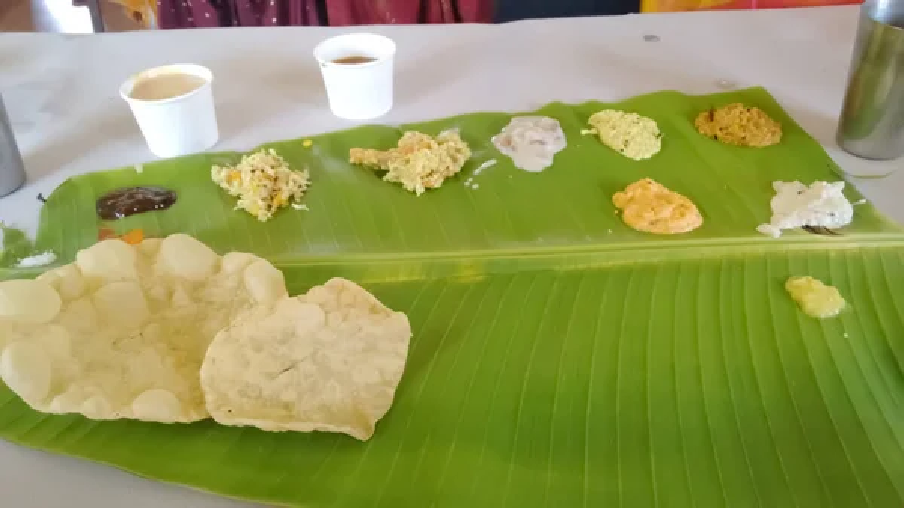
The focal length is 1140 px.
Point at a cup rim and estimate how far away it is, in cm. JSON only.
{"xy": [166, 70], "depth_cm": 79.7}
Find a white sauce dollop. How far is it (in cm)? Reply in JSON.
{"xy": [808, 207], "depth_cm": 71.6}
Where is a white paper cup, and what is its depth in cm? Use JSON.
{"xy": [175, 113], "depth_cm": 76.7}
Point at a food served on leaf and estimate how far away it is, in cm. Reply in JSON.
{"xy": [309, 364], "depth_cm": 60.8}
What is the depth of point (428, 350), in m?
0.64
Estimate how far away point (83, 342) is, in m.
0.61
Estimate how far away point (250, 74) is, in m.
0.90
